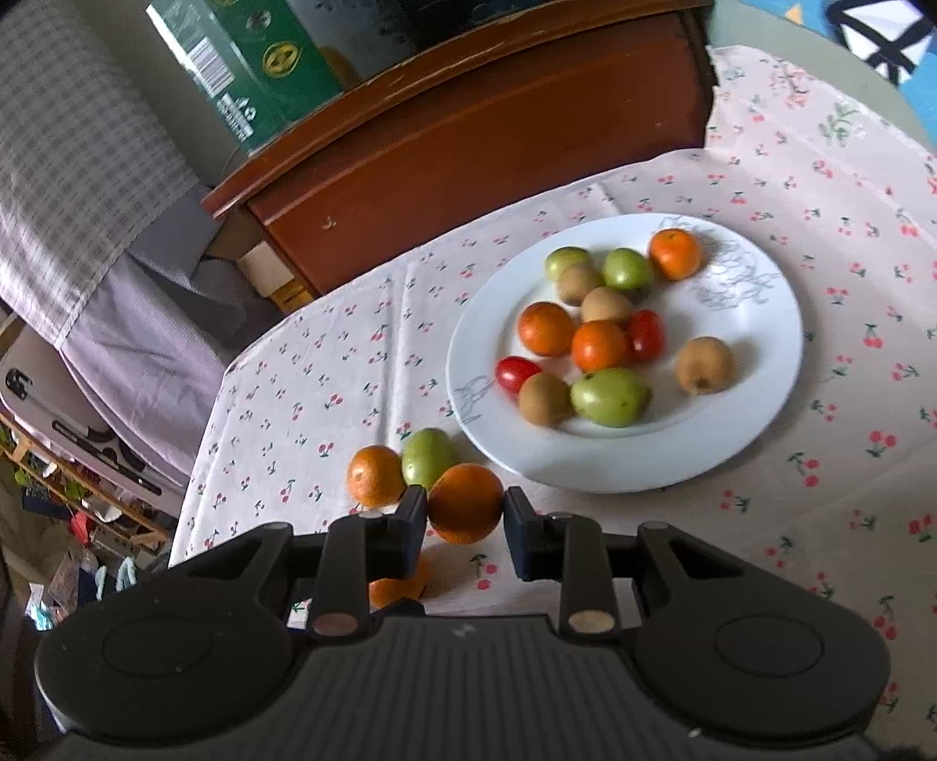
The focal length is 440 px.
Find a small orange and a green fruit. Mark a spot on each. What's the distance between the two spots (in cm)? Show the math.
Small orange: at (674, 252), depth ≈ 22.2 cm
Green fruit: at (613, 397), depth ≈ 18.3 cm
Difference across the image ≈ 10.1 cm
Depth difference = 22.2 − 18.3 = 3.9 cm
Total distance = √(difference across the image² + depth difference²) = √(10.1² + 3.9²) = 10.8 cm
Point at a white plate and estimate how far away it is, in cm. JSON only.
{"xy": [739, 300], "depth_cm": 20.2}
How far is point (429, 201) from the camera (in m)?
0.369
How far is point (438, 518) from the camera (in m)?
0.137
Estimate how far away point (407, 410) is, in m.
0.278
